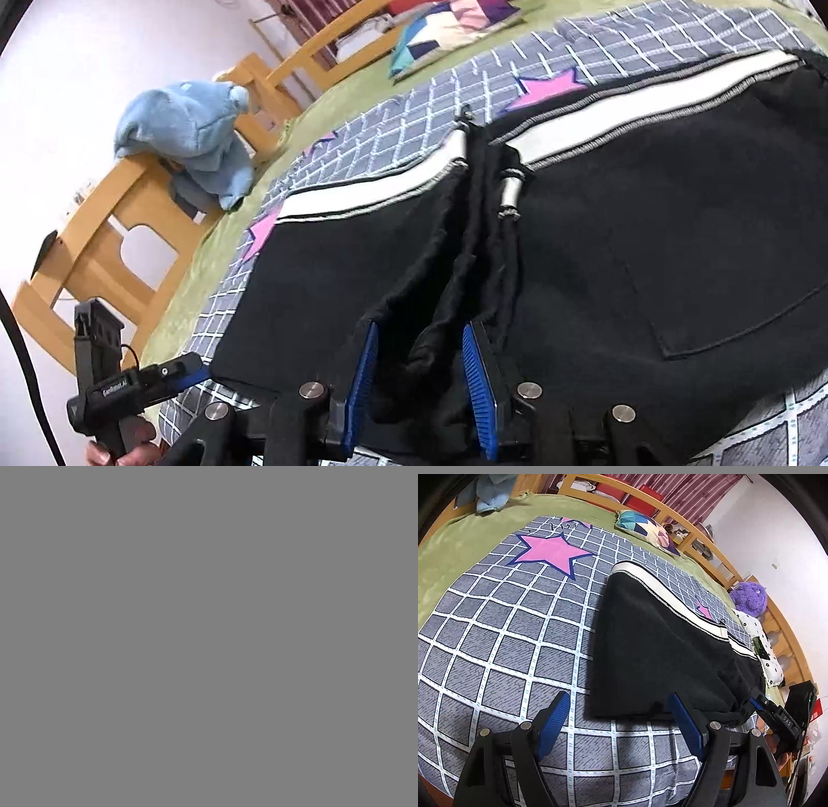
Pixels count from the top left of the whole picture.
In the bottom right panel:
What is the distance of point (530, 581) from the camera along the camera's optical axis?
0.181 metres

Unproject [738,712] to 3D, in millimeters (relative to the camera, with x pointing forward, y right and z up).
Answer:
(217, 217, -112)

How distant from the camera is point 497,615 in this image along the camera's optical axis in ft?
0.439

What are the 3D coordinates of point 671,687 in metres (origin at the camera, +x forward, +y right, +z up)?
(0.171, 0.058, -0.040)

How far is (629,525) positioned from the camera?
1.768 feet

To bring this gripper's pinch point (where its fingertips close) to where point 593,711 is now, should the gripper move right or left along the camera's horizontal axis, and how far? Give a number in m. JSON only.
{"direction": "left", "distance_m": 0.024}

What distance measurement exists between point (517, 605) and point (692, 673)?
24.2 centimetres

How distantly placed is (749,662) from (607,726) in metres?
0.538

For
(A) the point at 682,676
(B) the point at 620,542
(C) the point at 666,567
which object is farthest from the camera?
(C) the point at 666,567

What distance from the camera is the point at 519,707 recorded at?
107mm

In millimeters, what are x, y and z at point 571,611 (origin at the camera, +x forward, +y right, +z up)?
(190, -62, 52)

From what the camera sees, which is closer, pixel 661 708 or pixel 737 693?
pixel 661 708

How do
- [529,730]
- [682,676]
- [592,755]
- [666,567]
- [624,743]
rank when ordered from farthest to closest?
[666,567] > [682,676] > [624,743] > [592,755] > [529,730]

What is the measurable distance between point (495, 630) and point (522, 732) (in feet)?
0.389

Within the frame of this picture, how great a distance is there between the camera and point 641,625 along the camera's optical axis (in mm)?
184

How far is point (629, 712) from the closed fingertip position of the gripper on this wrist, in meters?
0.022

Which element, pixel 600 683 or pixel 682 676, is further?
pixel 682 676

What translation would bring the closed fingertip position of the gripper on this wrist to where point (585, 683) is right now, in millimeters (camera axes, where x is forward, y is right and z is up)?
(22, -35, 4)

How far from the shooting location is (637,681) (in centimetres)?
15.5

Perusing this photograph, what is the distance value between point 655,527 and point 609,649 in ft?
2.616

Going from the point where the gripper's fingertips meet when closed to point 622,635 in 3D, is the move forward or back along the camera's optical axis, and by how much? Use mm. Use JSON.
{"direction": "forward", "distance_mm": 39}

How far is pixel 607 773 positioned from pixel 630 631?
14.9 cm

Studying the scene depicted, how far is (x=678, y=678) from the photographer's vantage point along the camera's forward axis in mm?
183

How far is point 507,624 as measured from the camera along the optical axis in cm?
13.6

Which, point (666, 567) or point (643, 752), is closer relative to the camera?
point (643, 752)

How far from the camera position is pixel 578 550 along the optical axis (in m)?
0.277

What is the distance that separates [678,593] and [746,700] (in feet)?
1.063
